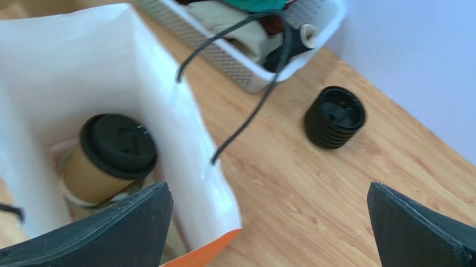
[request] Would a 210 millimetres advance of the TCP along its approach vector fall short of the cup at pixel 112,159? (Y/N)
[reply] N
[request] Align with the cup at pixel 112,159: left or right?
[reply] left
